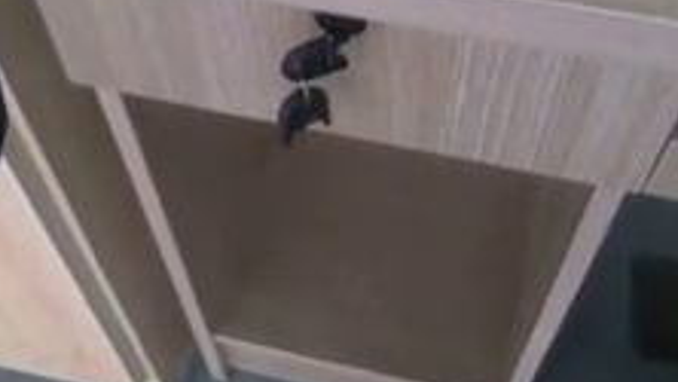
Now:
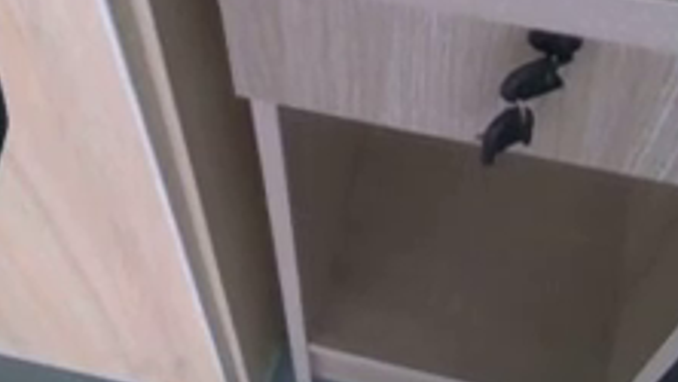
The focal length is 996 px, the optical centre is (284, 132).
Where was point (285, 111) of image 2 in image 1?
[129, 99]
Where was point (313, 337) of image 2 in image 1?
[215, 328]
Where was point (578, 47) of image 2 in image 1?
[363, 28]
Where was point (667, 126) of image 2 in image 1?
[466, 106]
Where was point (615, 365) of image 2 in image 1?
[511, 352]
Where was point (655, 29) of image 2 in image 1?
[414, 6]
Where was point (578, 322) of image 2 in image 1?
[480, 310]
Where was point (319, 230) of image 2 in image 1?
[208, 220]
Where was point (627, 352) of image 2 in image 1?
[516, 339]
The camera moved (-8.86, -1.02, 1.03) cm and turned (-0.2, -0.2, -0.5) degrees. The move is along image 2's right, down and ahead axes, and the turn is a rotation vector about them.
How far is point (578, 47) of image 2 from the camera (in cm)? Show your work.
Match in image 1: (363, 28)
Lens distortion: small
Without the rotation = (363, 28) rotated by (0.2, 0.2, 0.5) degrees = (367, 25)
Parallax in x = 367 - 578 = -211 px
Pixels from centre = 367 - 284 = 83 px
Depth = (focal length · move right - pixels from centre · move ahead) / parallax = (996 · (-8.86) - 83 · 1.03) / (-211) = (-8824.56 - 85.49) / (-211) = -8910.05 / (-211) = 42.2 cm
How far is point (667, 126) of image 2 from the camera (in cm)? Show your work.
Match in image 1: (466, 106)
Lens distortion: small
Without the rotation = (466, 106) rotated by (0.2, 0.2, 0.5) degrees = (470, 104)
Parallax in x = 470 - 667 = -197 px
Pixels from centre = 470 - 284 = 186 px
Depth = (focal length · move right - pixels from centre · move ahead) / parallax = (996 · (-8.86) - 186 · 1.03) / (-197) = (-8824.56 - 191.58) / (-197) = -9016.14 / (-197) = 45.8 cm
